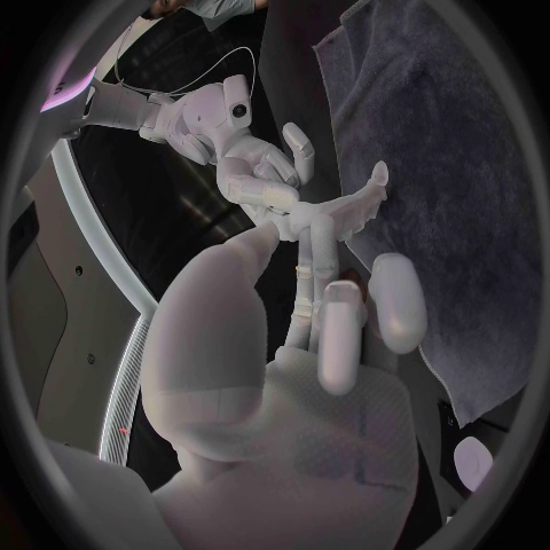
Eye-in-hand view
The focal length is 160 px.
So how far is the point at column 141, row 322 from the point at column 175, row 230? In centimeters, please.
76.3 centimeters

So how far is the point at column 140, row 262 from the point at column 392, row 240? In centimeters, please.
166.6 centimeters

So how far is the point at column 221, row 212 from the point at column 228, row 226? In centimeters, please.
9.8 centimeters

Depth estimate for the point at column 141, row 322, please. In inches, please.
41.8 inches

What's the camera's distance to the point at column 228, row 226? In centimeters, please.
107.6 centimeters

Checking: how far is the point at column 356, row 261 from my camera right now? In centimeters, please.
29.0 centimeters

